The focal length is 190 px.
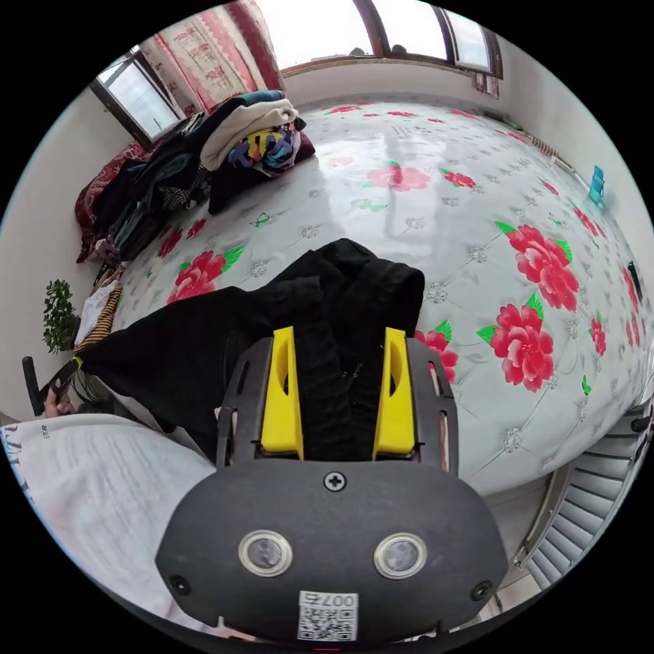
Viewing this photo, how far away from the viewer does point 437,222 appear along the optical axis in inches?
11.39

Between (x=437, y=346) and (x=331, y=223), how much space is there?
29.0 cm

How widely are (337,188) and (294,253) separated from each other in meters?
0.214

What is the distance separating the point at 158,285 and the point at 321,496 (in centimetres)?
71.2

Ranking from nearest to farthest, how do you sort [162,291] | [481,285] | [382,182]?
[481,285], [382,182], [162,291]

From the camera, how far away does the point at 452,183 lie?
315 millimetres

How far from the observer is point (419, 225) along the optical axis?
29.5cm

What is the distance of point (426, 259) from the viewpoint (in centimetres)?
27.1

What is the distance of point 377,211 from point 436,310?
227mm

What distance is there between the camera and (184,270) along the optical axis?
0.429m

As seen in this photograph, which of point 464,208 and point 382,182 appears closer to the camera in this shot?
point 464,208

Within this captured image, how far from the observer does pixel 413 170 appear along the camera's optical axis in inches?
13.85

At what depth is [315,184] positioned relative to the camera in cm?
40.3

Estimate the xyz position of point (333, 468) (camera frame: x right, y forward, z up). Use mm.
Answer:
(2, 47, -39)

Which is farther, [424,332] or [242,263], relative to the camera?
[242,263]

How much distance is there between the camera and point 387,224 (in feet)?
1.017

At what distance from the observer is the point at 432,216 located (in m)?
0.296

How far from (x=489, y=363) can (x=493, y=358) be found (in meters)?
0.010

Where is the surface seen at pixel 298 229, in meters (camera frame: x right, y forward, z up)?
(-0.060, 0.355, 0.209)

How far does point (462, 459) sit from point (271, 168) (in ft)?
2.464

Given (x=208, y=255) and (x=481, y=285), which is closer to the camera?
(x=481, y=285)

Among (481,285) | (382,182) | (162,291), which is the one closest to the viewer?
(481,285)

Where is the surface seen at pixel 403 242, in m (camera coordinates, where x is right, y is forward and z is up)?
(0.130, 0.291, 0.153)
